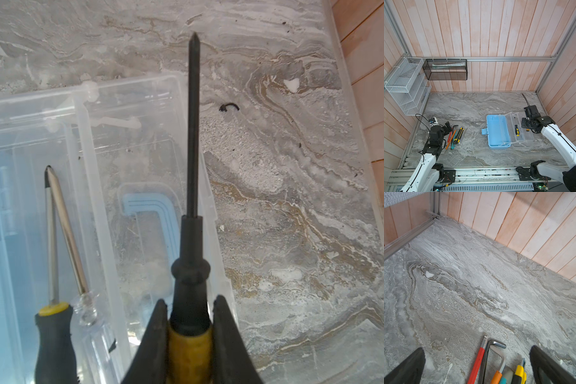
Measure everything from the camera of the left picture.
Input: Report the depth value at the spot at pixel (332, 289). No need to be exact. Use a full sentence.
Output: The range from the camera to the spot at pixel (332, 289) is 0.27 metres.
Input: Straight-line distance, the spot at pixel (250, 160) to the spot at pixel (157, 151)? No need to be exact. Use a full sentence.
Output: Taking depth into account, the spot at pixel (250, 160) and the spot at pixel (157, 151) are 0.11 metres apart.
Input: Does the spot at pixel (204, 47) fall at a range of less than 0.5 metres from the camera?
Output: Yes
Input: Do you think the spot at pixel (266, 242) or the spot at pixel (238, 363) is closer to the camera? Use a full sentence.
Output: Measured from the camera, the closer of the spot at pixel (266, 242) and the spot at pixel (238, 363) is the spot at pixel (238, 363).
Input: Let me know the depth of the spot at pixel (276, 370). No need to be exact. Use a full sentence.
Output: Relative to the camera, the spot at pixel (276, 370) sits at a depth of 0.25 metres.
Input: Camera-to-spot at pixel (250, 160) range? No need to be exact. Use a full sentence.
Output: The distance from the camera to the spot at pixel (250, 160) is 0.26 metres.
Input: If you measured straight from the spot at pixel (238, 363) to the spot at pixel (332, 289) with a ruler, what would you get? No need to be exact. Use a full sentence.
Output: The distance separating the spot at pixel (238, 363) and the spot at pixel (332, 289) is roughly 0.27 metres.
